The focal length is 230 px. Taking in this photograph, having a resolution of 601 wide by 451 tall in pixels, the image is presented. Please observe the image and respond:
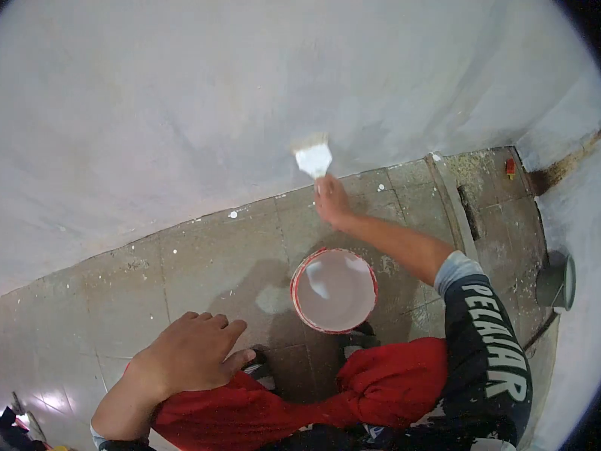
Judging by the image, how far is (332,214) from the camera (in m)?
0.43

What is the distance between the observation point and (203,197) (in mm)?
558

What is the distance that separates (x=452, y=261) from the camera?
29.1 cm

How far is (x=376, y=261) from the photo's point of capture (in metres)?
0.66

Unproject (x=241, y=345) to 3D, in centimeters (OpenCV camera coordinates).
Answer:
(-16.1, 33.8, 57.1)

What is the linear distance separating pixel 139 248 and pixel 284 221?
495 mm

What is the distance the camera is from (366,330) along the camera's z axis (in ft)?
1.90

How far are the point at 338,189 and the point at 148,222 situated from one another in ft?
1.67

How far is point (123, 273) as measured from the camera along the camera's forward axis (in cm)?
59.5

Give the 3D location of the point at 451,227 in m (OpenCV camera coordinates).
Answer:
(0.543, 0.004, 0.701)

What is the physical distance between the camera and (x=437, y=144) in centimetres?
70.0

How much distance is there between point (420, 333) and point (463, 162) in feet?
2.51

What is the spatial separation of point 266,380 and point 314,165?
563 mm

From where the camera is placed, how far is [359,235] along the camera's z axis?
1.361 ft

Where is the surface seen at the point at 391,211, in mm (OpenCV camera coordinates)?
(296, -47, 709)

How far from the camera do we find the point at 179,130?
1.022 feet

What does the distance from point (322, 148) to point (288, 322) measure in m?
0.46

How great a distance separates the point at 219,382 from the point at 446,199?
0.84m
